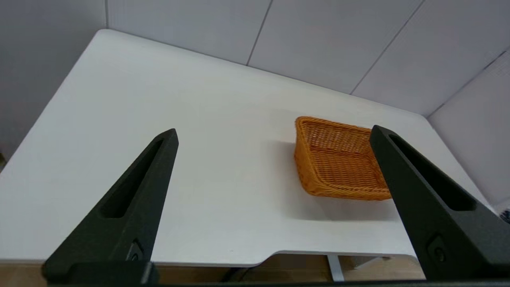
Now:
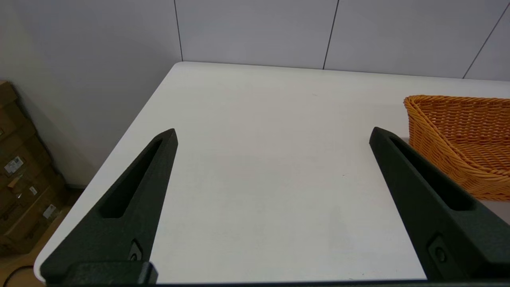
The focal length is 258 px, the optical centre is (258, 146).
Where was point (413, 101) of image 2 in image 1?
[301, 121]
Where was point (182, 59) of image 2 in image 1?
[107, 25]
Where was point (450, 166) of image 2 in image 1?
[309, 177]
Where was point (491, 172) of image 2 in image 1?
[329, 185]
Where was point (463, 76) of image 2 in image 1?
[351, 92]
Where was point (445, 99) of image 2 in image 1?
[324, 122]
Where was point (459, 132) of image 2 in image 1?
[329, 145]
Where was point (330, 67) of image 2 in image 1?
[253, 64]
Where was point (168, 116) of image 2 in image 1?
[92, 97]
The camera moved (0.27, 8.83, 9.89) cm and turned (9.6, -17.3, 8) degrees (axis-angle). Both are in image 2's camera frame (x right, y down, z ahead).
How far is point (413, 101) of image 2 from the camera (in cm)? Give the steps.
Same point in image 1: (301, 121)
Lens distortion: small
With the camera's turn undone = (301, 121) rotated by (-9.6, 17.3, -8) degrees = (386, 152)
Parallax in y = 152 − 101 = 51 px
Pixels from centre = 152 − 146 = 6 px
Depth = (focal length × move down − pixels from centre × move ahead) / parallax = (258 × 8.83 − 6 × 9.89) / 51 = (2278.14 − 59.34) / 51 = 2218.8 / 51 = 43.5 cm
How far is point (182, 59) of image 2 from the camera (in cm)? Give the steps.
Same point in image 1: (107, 25)
Lens distortion: small
With the camera's turn undone = (107, 25) rotated by (-9.6, 17.3, -8) degrees = (193, 98)
Parallax in y = 98 − 59 = 39 px
Pixels from centre = 98 − 146 = -48 px
Depth = (focal length × move down − pixels from centre × move ahead) / parallax = (258 × 8.83 − (-48) × 9.89) / 39 = (2278.14 − (-474.72)) / 39 = 2752.86 / 39 = 70.6 cm
